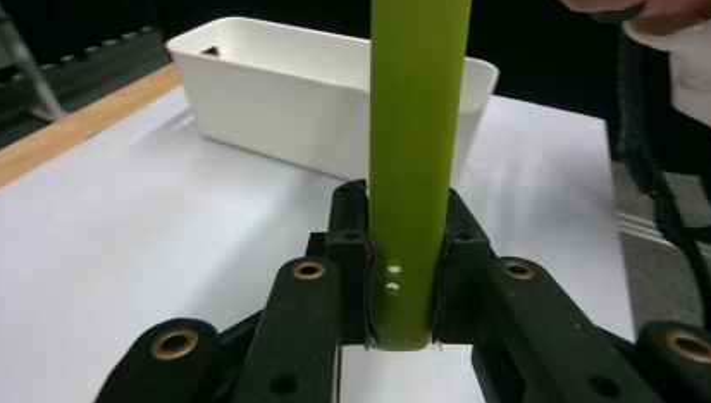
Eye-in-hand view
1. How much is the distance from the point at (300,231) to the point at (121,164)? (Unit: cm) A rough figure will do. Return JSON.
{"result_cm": 20}
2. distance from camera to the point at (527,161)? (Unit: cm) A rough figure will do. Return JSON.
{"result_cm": 37}
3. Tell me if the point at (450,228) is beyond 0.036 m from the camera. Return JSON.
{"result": true}
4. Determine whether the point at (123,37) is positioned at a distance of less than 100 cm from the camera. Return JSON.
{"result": false}
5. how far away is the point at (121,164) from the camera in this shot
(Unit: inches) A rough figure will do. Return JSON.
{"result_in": 14}
